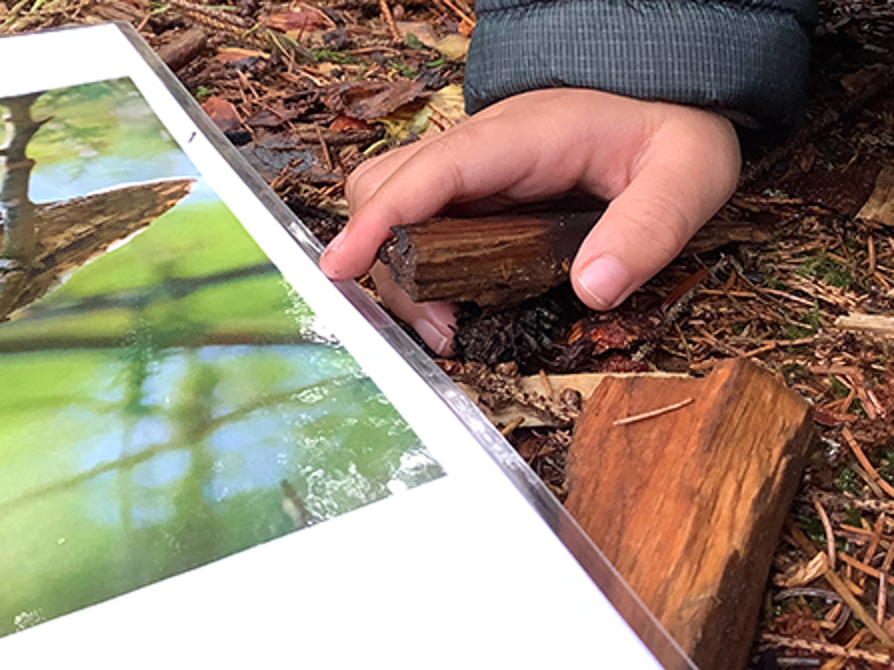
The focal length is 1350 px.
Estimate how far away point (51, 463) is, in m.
0.295
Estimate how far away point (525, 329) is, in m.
0.357
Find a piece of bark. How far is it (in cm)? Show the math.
Pixel: (511, 253)
Endpoints: (383, 261), (767, 233)
Span in pixels = √((767 − 383)² + (261 − 233)²) = 385 px
Physical span ≈ 10.0 cm
Depth = focal length × physical span ÷ span in pixels = 1350 × 10.0 ÷ 385 = 35.1 cm
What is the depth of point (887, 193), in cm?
40.1
